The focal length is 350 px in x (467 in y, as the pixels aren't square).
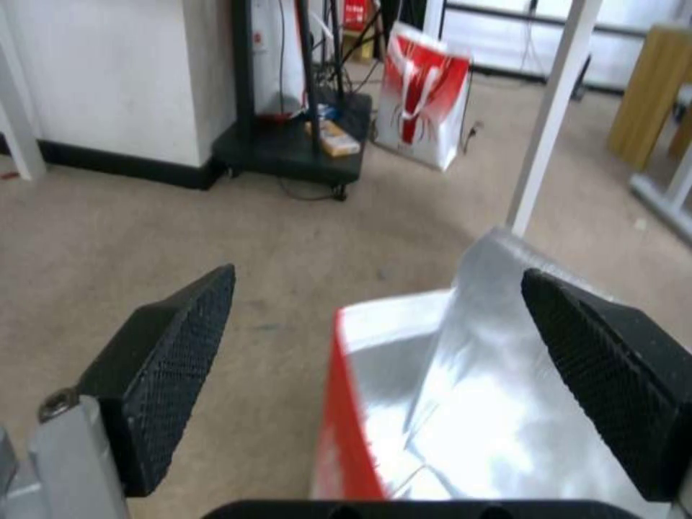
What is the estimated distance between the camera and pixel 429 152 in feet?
3.991

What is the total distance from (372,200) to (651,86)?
53.63 inches

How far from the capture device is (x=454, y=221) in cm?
98.9

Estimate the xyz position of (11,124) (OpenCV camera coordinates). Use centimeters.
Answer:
(-80.7, -24.9, 82.7)

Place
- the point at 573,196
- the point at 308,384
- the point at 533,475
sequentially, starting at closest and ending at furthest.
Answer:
1. the point at 533,475
2. the point at 308,384
3. the point at 573,196

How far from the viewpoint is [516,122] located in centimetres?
180.1

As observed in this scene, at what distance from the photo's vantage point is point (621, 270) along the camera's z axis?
901 mm

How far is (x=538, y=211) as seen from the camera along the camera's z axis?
1.087m

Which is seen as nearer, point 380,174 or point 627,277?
point 627,277

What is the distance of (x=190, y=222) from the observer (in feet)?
2.741

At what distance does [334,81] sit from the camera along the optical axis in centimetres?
147.1

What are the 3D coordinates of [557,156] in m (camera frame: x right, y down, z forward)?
(0.905, -0.343, 1.499)

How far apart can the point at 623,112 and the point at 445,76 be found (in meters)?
1.082

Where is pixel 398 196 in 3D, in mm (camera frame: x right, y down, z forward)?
(151, -149, 1054)

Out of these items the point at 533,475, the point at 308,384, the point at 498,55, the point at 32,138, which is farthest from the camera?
the point at 498,55

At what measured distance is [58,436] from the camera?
55 millimetres

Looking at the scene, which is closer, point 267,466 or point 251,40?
point 267,466

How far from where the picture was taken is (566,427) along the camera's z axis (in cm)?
30.5

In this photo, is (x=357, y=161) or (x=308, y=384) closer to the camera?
(x=308, y=384)

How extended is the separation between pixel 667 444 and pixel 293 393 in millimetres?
508

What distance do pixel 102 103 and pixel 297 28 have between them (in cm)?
52.8

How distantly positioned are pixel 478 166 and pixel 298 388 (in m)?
1.035

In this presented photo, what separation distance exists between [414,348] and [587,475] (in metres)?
0.186
